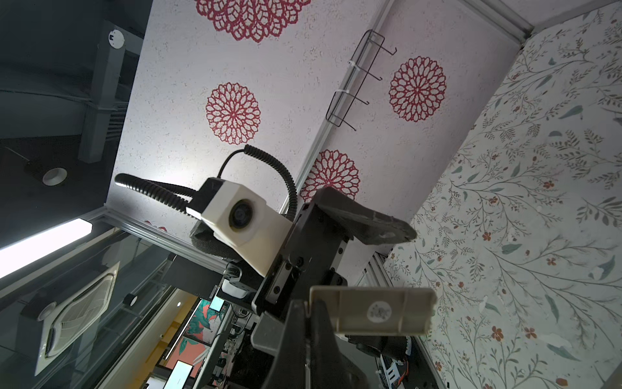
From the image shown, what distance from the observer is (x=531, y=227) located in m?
0.369

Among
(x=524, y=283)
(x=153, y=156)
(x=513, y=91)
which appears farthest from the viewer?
(x=153, y=156)

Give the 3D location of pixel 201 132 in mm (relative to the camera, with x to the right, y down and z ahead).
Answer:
(-342, -169, 693)

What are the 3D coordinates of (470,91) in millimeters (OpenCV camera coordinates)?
(491, -278, 660)

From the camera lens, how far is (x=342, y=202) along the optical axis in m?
0.174

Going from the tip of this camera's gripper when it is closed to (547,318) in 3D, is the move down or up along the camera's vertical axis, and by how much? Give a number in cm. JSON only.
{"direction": "down", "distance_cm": 11.9}

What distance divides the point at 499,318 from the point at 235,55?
82.3 centimetres

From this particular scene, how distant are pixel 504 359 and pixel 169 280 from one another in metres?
1.009

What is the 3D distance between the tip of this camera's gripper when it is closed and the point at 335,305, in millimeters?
13

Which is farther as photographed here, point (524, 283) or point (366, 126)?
point (366, 126)

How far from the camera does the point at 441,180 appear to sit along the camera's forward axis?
2.071 feet

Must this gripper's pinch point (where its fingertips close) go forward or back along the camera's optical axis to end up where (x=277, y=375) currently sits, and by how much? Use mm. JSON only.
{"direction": "back", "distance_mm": 36}

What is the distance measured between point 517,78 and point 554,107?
0.524ft

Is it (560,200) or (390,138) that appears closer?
(560,200)

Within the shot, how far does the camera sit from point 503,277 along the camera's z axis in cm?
37.6

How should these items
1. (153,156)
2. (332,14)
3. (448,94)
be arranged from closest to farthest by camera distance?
(332,14) → (448,94) → (153,156)

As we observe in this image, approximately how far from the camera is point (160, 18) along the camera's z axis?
613 millimetres

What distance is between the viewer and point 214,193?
150mm

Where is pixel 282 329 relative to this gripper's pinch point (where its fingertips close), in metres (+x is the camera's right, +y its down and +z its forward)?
(-0.018, 0.042, 0.059)

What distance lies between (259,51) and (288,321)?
70.8 centimetres

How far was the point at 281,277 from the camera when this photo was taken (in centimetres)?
18.6

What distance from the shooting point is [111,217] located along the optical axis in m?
0.740

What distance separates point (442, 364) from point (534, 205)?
318mm

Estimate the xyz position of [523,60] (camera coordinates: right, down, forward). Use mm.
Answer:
(534, -299, 539)

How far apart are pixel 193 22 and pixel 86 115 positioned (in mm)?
2428

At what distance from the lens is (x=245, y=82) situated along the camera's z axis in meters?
0.655

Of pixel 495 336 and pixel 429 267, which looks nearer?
pixel 495 336
